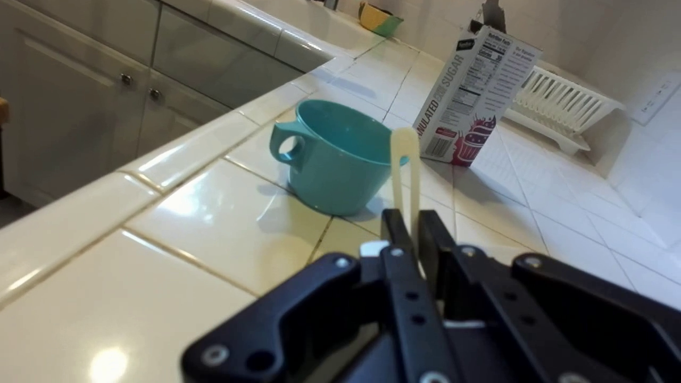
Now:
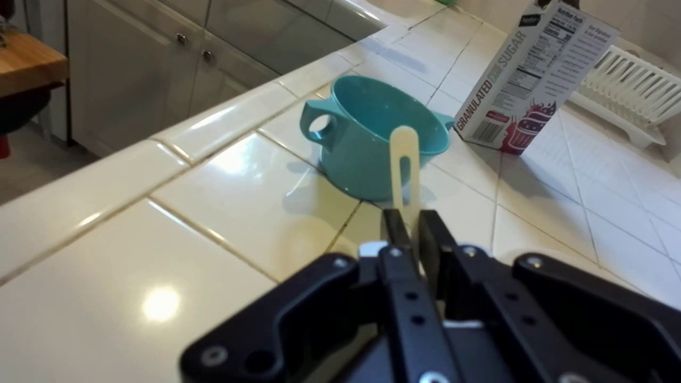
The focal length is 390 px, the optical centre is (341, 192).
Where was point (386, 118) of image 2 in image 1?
[349, 138]
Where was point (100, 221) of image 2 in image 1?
[74, 255]
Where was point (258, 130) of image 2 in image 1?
[225, 157]
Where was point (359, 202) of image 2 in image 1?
[331, 218]
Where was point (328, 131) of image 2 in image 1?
[296, 152]
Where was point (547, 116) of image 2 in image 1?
[489, 129]
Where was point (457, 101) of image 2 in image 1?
[407, 122]
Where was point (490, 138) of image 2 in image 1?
[441, 153]
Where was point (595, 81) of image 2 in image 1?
[524, 99]
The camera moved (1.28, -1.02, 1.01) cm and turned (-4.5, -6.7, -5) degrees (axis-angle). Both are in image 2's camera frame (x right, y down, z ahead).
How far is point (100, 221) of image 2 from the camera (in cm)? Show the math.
Same point in image 1: (74, 255)
Lens distortion: small
Without the rotation = (74, 255) rotated by (4.5, 6.7, 5) degrees = (135, 201)
Parallax in x = 135 − 100 = 35 px
Pixels from centre = 135 − 341 = -206 px
Depth = (focal length × move right − pixels from centre × move ahead) ÷ parallax = (390 × 1.28 − (-206) × 1.01) ÷ 35 = (499.2 − (-208.06)) ÷ 35 = 707.26 ÷ 35 = 20.2 cm
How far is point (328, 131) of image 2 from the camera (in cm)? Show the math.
Same point in image 1: (296, 152)
Lens distortion: small
Without the rotation = (296, 152) rotated by (4.5, 6.7, 5) degrees = (347, 119)
Parallax in x = 347 − 328 = 19 px
Pixels from centre = 347 − 341 = 6 px
Depth = (focal length × move right − pixels from centre × move ahead) ÷ parallax = (390 × 1.28 − 6 × 1.01) ÷ 19 = (499.2 − 6.06) ÷ 19 = 493.14 ÷ 19 = 26.0 cm
